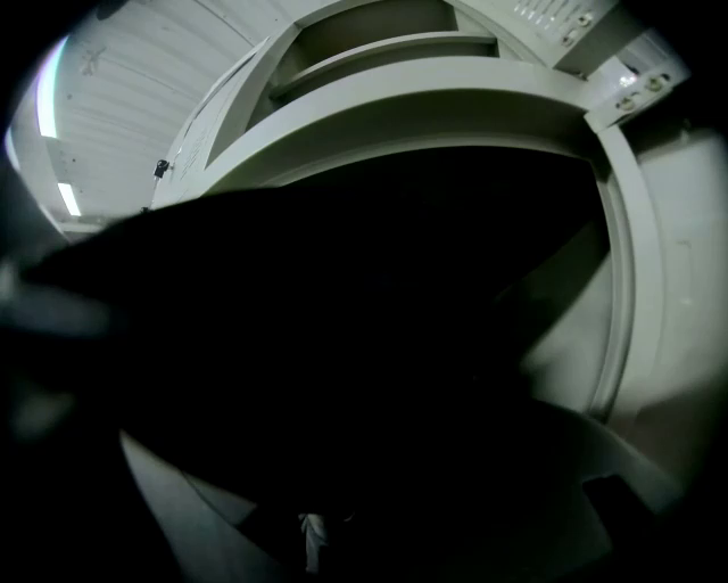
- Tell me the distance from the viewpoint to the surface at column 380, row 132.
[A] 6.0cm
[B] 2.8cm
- A
